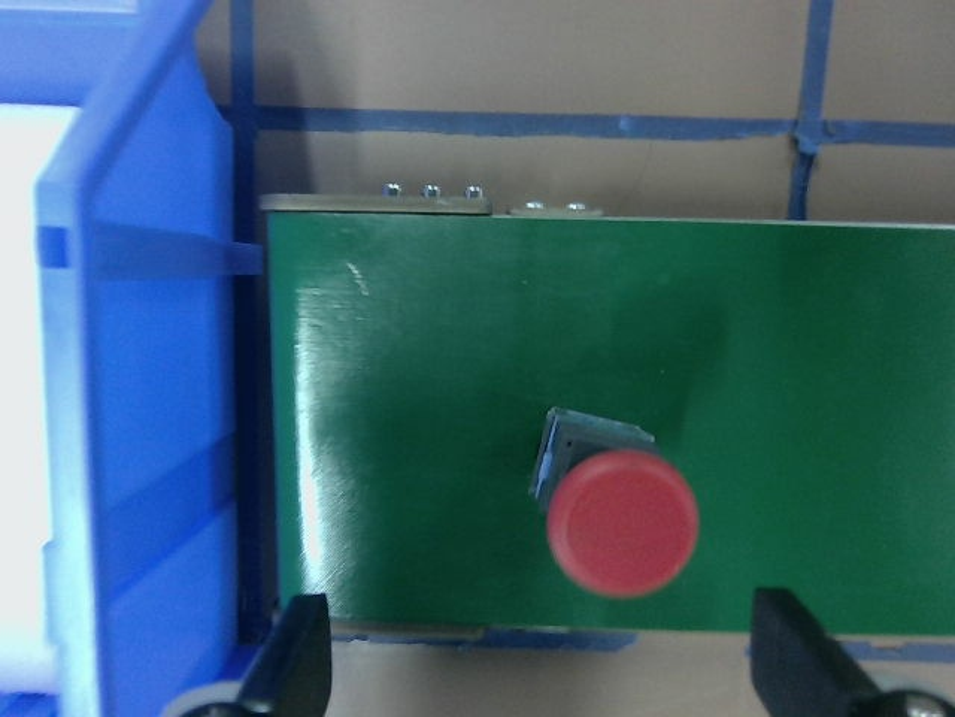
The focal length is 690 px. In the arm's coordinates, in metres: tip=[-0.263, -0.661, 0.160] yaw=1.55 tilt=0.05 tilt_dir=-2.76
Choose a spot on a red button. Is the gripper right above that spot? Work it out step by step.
Red button: at (621, 514)
Spot straight below the gripper: (523, 505)
Error right in the image ≈ 0.025 m
Error up in the image ≈ 0.014 m
Image right, in the arm's axes = (cos(yaw), sin(yaw)) = (cos(1.55), sin(1.55)) = (0.021, 1.000)
Image up, in the arm's axes = (-sin(yaw), cos(yaw)) = (-1.000, 0.021)
Move = error right × image right + error up × image up = 0.025 × (0.021, 1.000) + 0.014 × (-1.000, 0.021) = (-0.013, 0.025) m
Target = tip + move = (-0.263, -0.661) + (-0.013, 0.025) = (-0.276, -0.636) m
Length of the move = √((-0.013)² + 0.025²) = 0.028 m
Lined up (within 0.02 m)? 0.028 ≥ 0.02, so no
